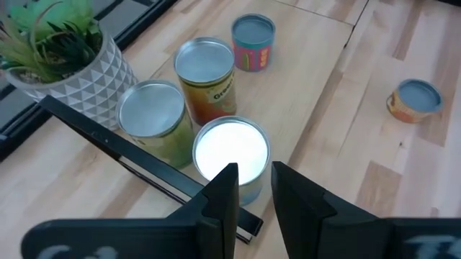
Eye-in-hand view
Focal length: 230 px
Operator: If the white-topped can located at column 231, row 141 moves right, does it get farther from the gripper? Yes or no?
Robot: no
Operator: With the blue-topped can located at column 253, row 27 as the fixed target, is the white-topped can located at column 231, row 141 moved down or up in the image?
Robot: up
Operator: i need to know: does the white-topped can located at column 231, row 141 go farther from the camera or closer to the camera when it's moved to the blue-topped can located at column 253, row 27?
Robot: farther
